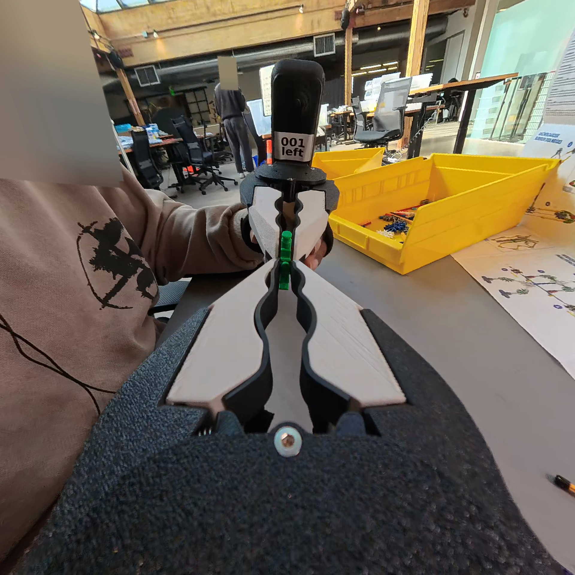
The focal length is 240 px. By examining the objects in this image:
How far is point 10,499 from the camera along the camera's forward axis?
15.0 centimetres

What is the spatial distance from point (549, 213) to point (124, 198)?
63.3 centimetres

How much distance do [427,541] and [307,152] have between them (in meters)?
0.281

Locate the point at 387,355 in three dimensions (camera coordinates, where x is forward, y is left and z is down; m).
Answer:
(0.077, -0.032, 0.022)

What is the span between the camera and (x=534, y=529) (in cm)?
13.5

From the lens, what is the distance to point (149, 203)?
0.365 metres

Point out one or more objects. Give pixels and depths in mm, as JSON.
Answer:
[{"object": "yellow bin", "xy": [451, 227], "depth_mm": 330}, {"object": "loose rod", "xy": [564, 489], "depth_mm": 147}]

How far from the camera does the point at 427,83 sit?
327.5 cm

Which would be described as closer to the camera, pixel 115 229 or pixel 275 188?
pixel 275 188

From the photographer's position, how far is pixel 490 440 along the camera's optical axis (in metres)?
0.172

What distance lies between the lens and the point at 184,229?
393 mm

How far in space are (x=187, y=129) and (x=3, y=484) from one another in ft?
14.582

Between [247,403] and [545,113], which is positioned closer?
[247,403]

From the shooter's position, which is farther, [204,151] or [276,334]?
[204,151]

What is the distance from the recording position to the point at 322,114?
241.1 cm

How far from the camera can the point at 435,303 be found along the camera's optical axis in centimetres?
29.2

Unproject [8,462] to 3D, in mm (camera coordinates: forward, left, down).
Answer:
(152, 176, 110)

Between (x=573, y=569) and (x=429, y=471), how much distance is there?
0.578 feet
